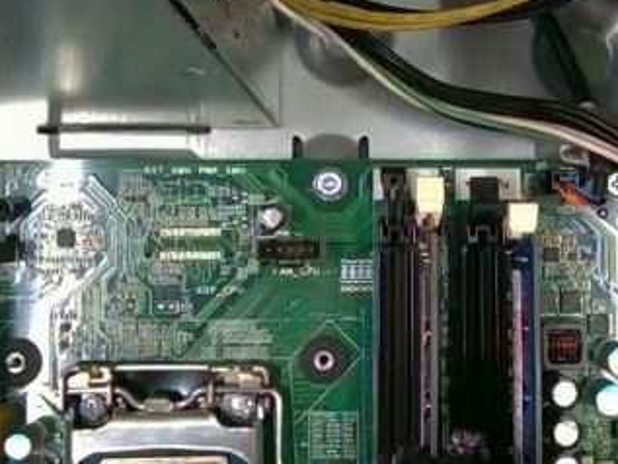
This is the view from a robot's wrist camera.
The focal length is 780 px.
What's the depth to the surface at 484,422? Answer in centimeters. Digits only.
17.7

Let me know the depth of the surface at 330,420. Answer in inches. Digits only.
7.6

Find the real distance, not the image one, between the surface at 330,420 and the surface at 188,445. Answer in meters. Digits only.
0.034

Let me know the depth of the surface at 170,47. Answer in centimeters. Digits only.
11.0

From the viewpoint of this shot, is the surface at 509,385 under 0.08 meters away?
no

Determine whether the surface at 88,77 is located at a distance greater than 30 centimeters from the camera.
no

